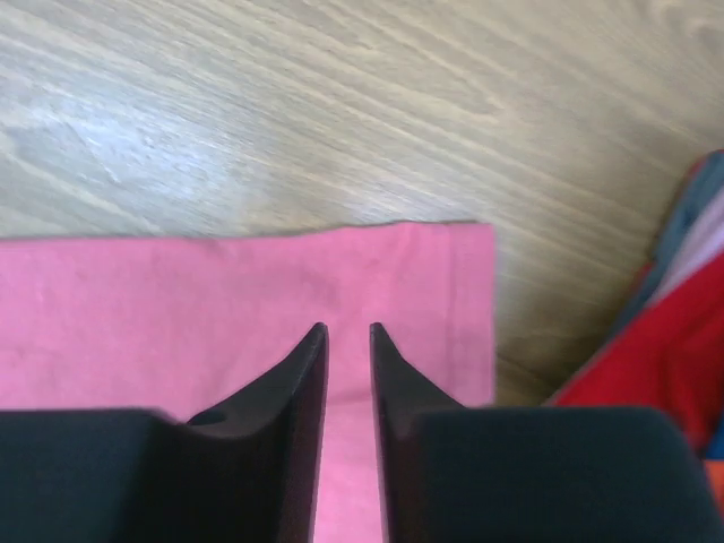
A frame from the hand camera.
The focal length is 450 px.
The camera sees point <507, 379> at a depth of 228 millimeters.
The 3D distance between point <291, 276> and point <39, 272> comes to 109 millimeters.
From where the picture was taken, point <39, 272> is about 190 millimeters away.
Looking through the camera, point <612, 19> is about 208 millimeters away.
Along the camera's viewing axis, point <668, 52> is 213 millimeters out.
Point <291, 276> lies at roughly 207 millimeters from the camera.
